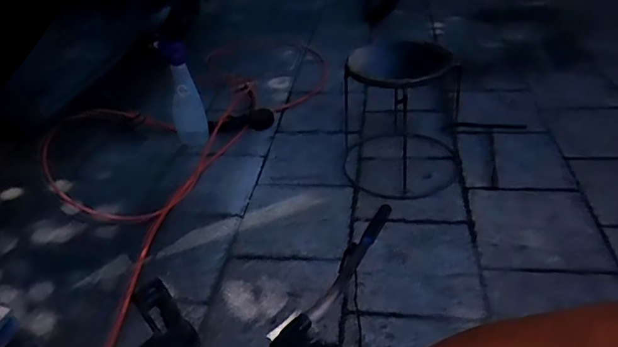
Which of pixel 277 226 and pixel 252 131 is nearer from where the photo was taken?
pixel 277 226

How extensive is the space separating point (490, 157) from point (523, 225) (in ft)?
0.723

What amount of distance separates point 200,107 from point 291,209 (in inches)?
14.91

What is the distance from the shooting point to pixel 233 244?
1.018 metres

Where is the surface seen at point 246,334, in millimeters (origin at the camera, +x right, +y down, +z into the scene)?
(-106, 273, 808)

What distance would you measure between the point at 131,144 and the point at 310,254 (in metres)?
0.654

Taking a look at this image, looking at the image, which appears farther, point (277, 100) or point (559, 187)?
point (277, 100)

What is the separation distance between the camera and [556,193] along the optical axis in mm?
1058

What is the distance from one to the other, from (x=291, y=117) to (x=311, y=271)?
563 millimetres

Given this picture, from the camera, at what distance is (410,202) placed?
1055mm

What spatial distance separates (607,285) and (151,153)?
1.078 meters

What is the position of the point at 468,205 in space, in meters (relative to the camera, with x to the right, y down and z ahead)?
(0.344, 0.070, 1.028)

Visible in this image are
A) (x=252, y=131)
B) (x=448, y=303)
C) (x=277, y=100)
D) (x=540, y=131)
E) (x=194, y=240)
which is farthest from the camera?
(x=277, y=100)

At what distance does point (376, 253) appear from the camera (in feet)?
3.083

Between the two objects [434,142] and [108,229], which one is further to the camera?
[434,142]

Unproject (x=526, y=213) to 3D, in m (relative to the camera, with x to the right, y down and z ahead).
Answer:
(0.457, 0.084, 1.003)

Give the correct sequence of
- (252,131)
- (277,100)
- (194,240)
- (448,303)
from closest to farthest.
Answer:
(448,303) < (194,240) < (252,131) < (277,100)

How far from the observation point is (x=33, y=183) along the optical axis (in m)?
1.116

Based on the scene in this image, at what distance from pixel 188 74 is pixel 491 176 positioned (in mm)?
770

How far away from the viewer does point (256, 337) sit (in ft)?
2.661

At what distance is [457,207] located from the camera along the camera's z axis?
102.7 cm

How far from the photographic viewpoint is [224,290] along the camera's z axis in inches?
35.92

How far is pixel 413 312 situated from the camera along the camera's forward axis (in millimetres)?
841
